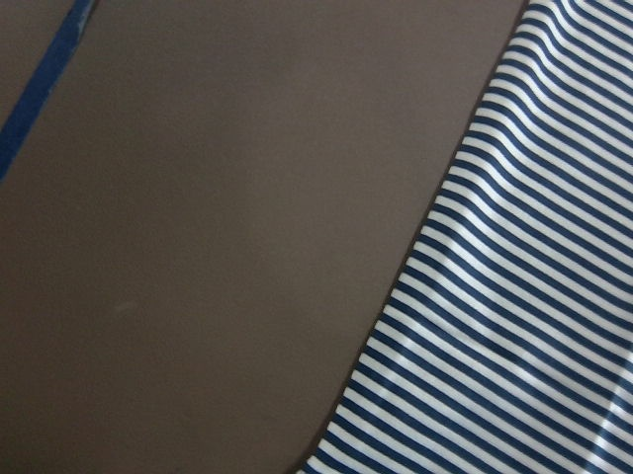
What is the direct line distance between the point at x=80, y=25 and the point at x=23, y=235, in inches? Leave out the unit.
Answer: 3.3
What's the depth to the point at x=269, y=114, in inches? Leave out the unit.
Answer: 6.8
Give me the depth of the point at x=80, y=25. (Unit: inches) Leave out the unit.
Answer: 7.0
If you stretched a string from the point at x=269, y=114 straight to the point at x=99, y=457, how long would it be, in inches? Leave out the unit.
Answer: 5.3
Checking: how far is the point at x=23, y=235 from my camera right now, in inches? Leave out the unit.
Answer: 6.6
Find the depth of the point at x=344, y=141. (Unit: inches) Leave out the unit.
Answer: 6.8
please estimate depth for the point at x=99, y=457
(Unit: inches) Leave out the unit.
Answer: 6.2
